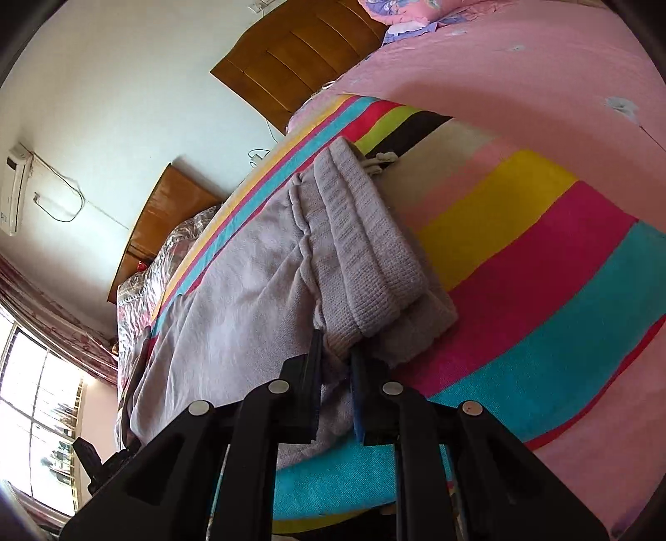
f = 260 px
### Let me know the depth of the surface at [511, 274]. Answer in a sentence.
The depth is 103 mm.

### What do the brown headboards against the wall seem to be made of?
Wood

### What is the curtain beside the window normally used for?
It is used to block light and give privacy.

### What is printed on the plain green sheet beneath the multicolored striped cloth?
The sheet is pink, not green.

### Tell me if the striped blanket located at [542, 257] is nearer to the camera than 200 mm.
Yes.

